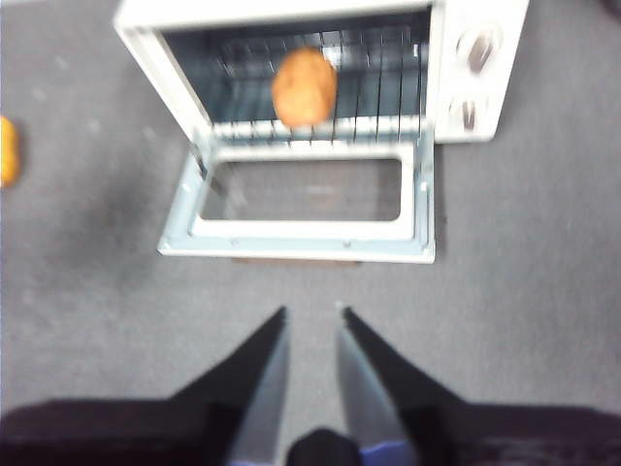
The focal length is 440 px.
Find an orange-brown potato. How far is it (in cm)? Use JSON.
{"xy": [303, 86], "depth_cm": 43.7}
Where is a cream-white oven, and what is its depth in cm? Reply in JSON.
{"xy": [505, 29], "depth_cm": 36.9}
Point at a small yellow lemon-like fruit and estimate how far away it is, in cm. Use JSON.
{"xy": [6, 149], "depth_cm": 61.4}
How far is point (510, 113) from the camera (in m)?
0.541
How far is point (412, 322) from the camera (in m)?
0.439
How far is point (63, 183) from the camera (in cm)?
60.1
